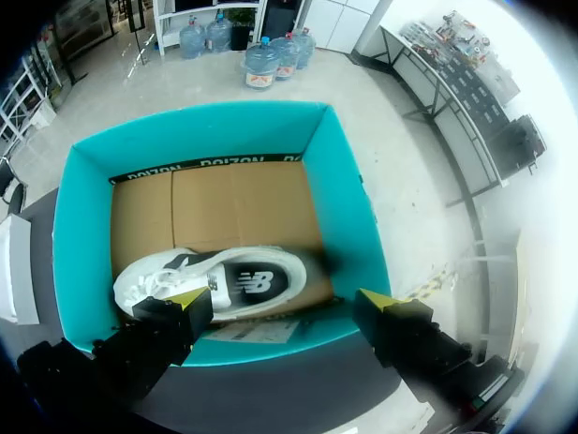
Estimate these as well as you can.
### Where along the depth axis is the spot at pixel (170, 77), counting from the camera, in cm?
The estimated depth of the spot at pixel (170, 77) from the camera is 133 cm.

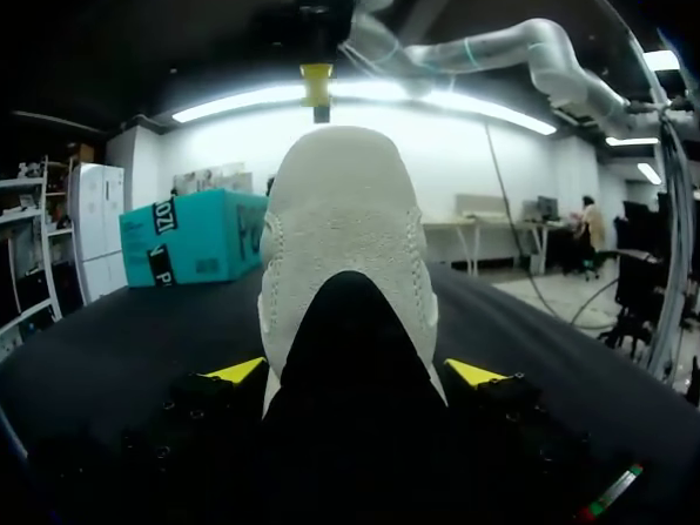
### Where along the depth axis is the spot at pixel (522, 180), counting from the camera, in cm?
The estimated depth of the spot at pixel (522, 180) from the camera is 319 cm.

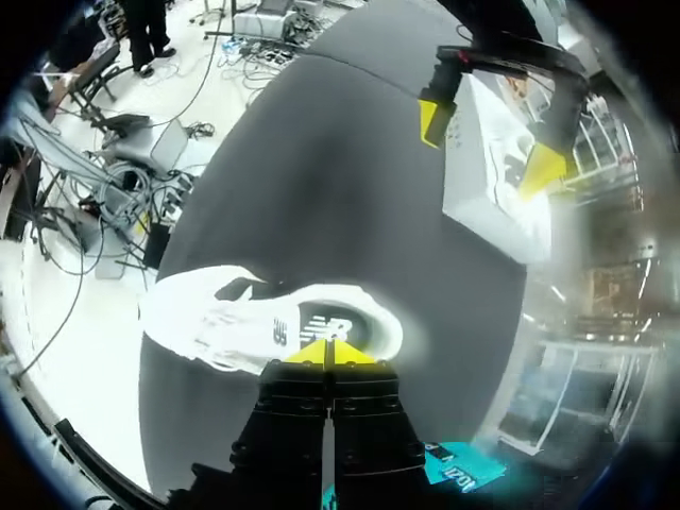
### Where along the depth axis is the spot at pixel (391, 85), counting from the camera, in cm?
The estimated depth of the spot at pixel (391, 85) from the camera is 37 cm.

